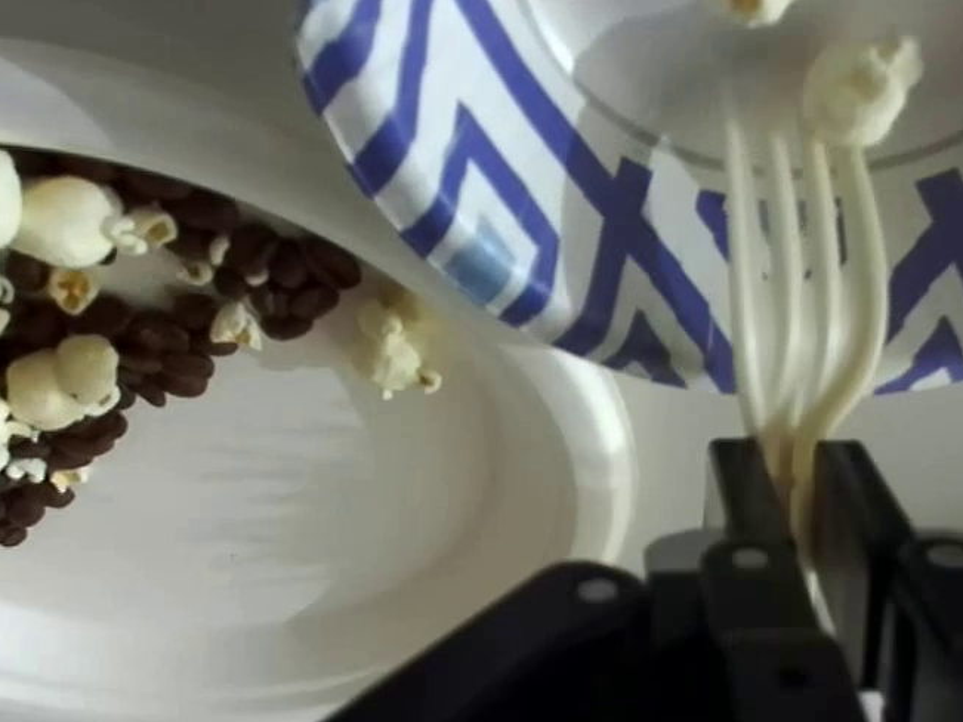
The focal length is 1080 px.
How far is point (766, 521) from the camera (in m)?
0.139
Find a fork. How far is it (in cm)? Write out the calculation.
Position in the image: (809, 321)
Edges: (733, 328), (886, 320)
Size in the image = sqrt((886 - 733)^2 + (328 - 320)^2) = 153 px
Physical size: about 2.3 cm
Distance from the camera = focal length * physical size / size in the image = 1080 * 2.3 / 153 = 16.2 cm
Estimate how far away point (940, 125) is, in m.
0.179
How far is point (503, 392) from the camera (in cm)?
23.1
